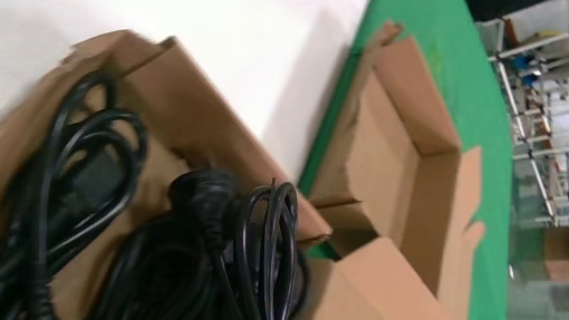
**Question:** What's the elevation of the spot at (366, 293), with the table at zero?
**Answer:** 5 cm

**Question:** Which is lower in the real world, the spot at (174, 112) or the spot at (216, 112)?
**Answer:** The spot at (174, 112)

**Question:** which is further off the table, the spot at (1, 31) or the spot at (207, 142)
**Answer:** The spot at (207, 142)

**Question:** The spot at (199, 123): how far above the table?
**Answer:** 4 cm

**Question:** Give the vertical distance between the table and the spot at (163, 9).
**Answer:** 0 cm

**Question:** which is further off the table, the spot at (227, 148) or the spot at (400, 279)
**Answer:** The spot at (400, 279)

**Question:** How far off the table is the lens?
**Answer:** 22 cm

